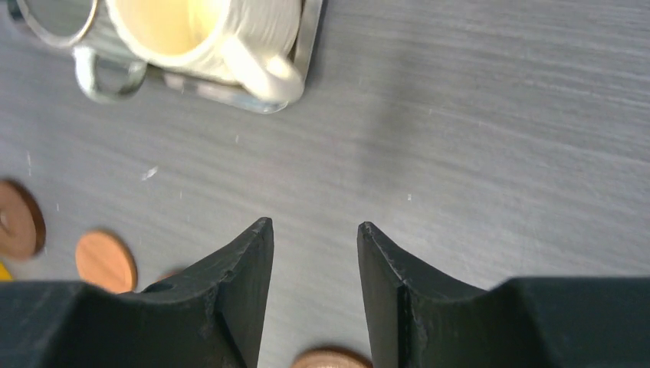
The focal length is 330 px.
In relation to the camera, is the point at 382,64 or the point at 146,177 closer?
the point at 382,64

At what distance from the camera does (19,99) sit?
37.7 centimetres

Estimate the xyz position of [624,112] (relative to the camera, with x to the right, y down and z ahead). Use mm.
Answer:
(184, -46, 199)

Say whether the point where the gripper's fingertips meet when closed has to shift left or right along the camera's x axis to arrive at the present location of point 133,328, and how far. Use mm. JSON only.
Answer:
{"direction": "left", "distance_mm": 23}

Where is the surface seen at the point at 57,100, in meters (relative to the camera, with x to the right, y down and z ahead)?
(-0.288, -0.095, 0.357)

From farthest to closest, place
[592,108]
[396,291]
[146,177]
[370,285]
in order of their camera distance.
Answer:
[146,177] > [592,108] > [370,285] > [396,291]

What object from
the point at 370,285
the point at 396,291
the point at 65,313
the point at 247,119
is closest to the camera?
the point at 65,313

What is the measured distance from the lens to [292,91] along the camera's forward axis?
222 millimetres

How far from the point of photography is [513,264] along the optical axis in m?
0.238

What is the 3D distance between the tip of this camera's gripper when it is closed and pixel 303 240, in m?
0.145

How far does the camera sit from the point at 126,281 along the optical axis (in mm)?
372

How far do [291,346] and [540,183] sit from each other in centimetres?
25.7

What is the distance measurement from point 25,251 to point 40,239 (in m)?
0.035

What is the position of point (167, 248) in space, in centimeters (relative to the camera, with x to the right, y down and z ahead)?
(-16.2, 6.3, 34.9)

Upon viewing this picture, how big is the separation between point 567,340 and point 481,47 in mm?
230

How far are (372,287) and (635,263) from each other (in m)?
0.217

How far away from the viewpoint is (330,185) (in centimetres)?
27.2

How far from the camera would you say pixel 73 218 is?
390mm

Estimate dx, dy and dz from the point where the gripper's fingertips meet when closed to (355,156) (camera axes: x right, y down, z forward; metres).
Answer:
(0.030, -0.043, 0.111)

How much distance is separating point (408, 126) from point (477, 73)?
0.183 feet

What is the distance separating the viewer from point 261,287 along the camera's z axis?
0.392ft

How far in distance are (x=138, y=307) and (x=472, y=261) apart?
25.0 centimetres

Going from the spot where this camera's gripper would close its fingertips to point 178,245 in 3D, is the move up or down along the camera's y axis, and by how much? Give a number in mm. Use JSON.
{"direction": "down", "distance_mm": 42}

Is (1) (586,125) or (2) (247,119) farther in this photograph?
(2) (247,119)

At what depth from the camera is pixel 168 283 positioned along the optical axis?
80 millimetres

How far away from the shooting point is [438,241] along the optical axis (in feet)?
0.829

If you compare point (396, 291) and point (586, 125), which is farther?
point (586, 125)
